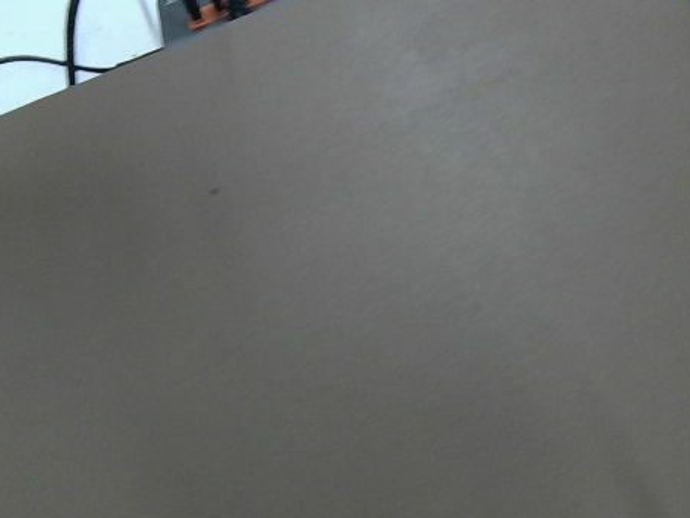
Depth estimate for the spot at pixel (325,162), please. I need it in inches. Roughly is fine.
Approx. 12 inches
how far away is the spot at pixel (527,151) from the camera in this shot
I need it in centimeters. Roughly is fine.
Approx. 28 centimeters
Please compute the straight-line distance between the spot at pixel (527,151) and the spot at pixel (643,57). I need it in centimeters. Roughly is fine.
Approx. 6 centimeters
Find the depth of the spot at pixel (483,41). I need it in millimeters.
Approx. 300 millimeters
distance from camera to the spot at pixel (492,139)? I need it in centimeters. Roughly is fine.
Approx. 28 centimeters
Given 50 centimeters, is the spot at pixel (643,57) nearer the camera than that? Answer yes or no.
Yes
